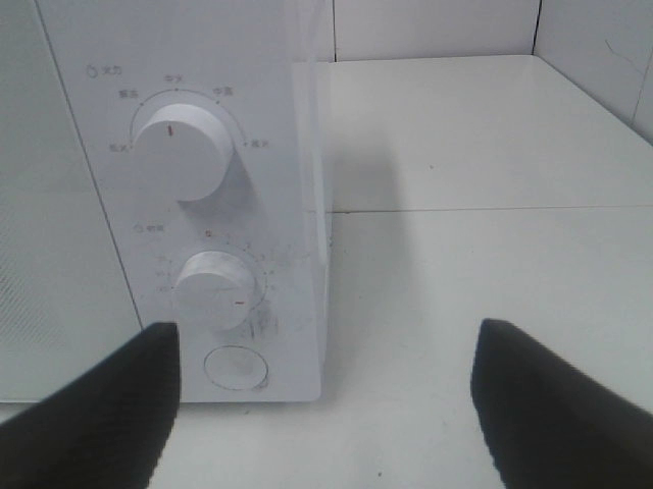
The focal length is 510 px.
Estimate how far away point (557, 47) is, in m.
0.913
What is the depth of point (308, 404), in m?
0.323
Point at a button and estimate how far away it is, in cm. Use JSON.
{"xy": [236, 368], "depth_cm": 28.7}
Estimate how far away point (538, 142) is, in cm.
66.1
